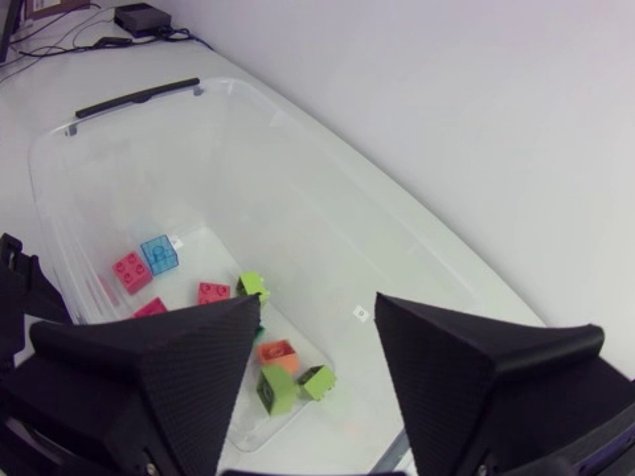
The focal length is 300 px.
Tell me if the point at (279, 254) is beyond 10 centimeters from the camera. Format: JSON
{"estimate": true}
Estimate the distance from the camera to the point at (351, 319). Use centimetres. Format: JSON
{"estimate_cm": 24.7}
Tell me how far into the scene the point at (203, 225) sits, measured from the camera. Use centimetres. Format: JSON
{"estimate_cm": 34.1}
Measure how far the point at (203, 225) and the point at (351, 319) are from each other. Use centimetres. Format: JSON
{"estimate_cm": 20.7}
Depth-wise, the point at (207, 29) or the point at (368, 335): which comes first? Format: JSON
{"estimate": "point at (368, 335)"}
Which of the point at (499, 226) and the point at (184, 250) is the camera farther from? Format: JSON
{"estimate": "point at (499, 226)"}
